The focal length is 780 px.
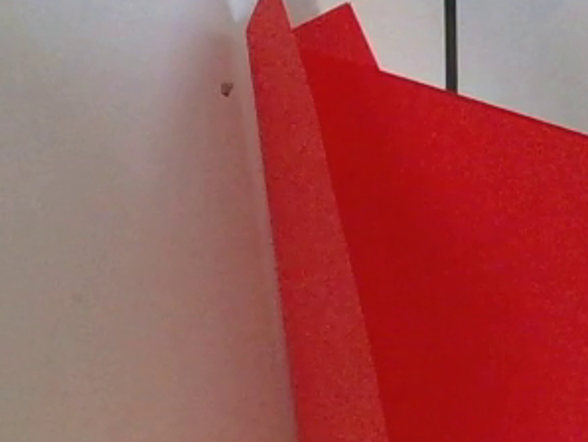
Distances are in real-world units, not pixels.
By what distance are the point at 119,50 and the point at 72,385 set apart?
0.04 meters

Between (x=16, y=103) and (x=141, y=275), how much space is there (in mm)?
26

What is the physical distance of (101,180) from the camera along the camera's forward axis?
100 mm

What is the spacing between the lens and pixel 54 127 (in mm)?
96

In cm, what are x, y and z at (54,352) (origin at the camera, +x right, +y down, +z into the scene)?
(-2.9, 1.6, 9.5)

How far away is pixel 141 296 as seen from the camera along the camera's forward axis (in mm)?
104

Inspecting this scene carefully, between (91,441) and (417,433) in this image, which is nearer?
(91,441)

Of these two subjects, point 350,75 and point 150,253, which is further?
point 350,75

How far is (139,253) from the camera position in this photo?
0.341 feet

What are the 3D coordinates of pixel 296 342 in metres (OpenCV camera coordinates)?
(0.001, 0.019, 0.119)

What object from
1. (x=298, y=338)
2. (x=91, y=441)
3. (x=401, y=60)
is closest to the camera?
(x=91, y=441)

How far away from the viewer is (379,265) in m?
0.13

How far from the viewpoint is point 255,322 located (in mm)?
117

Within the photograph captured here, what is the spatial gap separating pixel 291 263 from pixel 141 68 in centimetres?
3.4

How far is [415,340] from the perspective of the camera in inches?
5.40

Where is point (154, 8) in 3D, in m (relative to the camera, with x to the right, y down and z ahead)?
(-0.018, -0.028, 0.107)

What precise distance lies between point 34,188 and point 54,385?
2.4 cm

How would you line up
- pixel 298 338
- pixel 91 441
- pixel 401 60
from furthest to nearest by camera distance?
pixel 401 60
pixel 298 338
pixel 91 441

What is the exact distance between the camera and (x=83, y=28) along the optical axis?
0.10 metres

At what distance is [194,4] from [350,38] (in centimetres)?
3.1

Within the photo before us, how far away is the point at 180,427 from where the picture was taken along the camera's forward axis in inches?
4.22

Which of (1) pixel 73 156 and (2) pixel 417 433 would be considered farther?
(2) pixel 417 433
